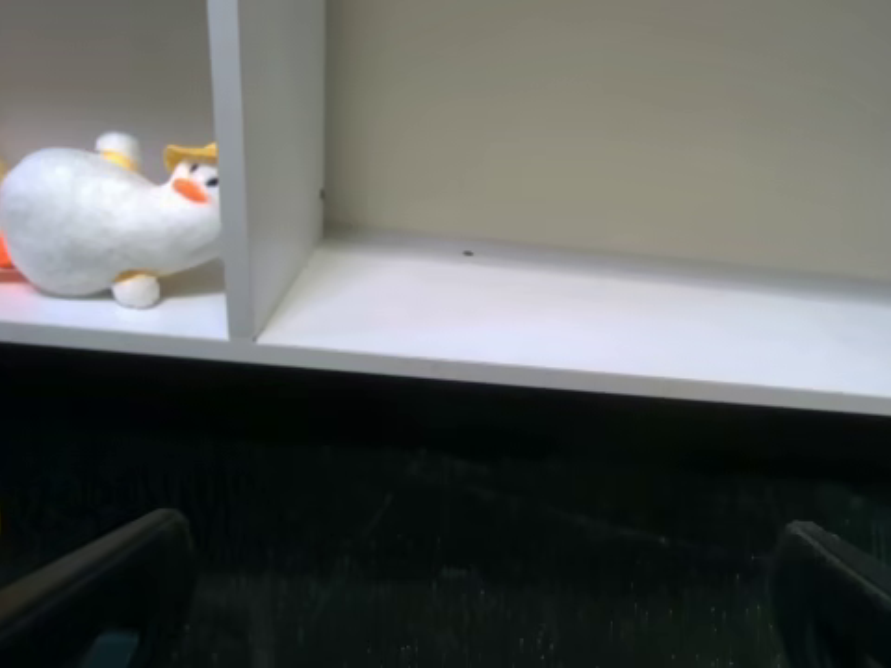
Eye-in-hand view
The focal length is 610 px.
Question: Distance from the end of the fingers to the plush duck at pixel column 108, row 231, please. Answer in a sentence.
Answer: The plush duck at pixel column 108, row 231 is located 279 millimeters from the end effector's fingertips.

